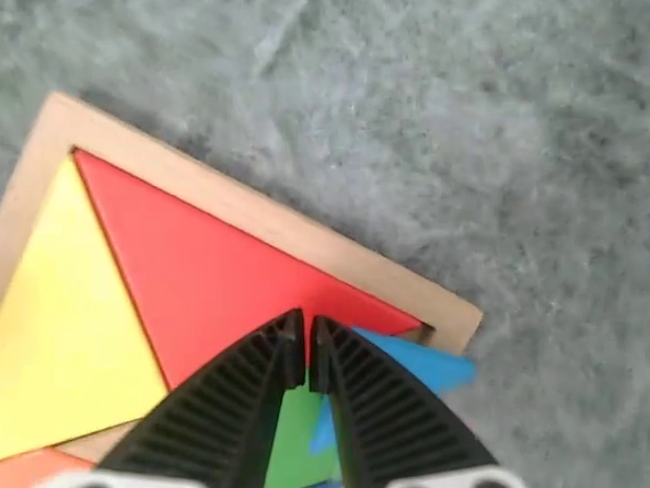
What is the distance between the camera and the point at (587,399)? Estimated at 15.0 centimetres.
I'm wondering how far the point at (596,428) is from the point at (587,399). Approximately 1.0 centimetres.
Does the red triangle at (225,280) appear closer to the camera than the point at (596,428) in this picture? yes
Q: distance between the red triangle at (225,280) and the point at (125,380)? I'd say 3.9 centimetres.
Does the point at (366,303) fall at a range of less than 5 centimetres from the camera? no
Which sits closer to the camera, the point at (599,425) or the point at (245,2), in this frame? It looks like the point at (245,2) is nearer.
